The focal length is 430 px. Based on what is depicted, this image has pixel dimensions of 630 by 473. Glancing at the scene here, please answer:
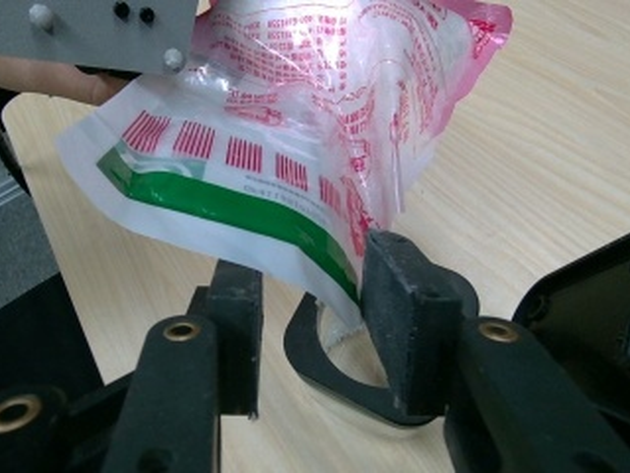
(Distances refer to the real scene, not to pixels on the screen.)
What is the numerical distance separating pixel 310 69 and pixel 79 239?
0.27m

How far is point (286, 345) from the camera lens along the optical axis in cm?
19.2

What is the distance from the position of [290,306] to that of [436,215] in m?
0.12

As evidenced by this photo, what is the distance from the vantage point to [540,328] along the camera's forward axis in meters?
0.17

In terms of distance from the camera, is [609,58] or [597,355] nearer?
[597,355]

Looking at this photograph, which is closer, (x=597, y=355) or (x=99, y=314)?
(x=597, y=355)

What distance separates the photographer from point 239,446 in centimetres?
24.9

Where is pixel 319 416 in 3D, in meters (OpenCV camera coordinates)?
(0.002, 0.106, 0.254)

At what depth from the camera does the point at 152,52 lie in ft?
0.39

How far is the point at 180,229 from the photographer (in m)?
0.11

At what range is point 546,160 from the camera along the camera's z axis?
1.075 ft

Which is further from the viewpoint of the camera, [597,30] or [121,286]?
[597,30]

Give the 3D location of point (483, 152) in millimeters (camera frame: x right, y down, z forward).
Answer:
(127, -64, 337)

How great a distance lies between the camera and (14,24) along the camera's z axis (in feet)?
0.32

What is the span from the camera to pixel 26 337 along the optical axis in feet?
1.29

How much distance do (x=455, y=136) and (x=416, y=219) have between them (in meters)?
0.08

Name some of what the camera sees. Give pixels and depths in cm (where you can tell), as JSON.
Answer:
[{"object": "bench", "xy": [569, 148], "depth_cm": 33.1}, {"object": "clear round container", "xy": [337, 359]}]

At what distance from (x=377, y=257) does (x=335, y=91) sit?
83 mm
